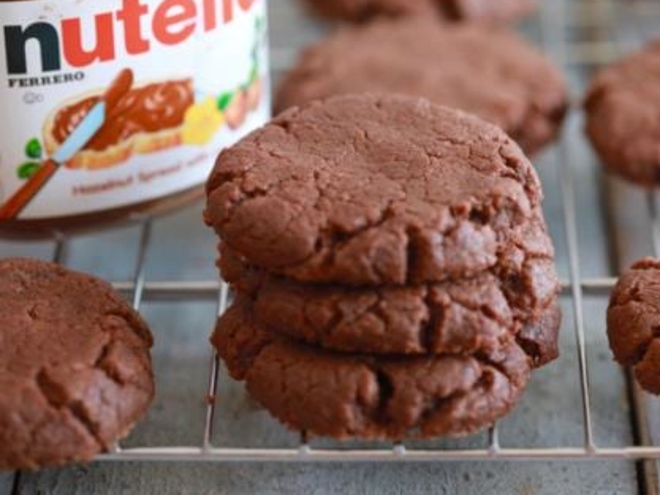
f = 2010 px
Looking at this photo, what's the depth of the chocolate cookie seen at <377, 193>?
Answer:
about 0.388 m
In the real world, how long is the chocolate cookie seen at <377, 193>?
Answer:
about 0.064 m
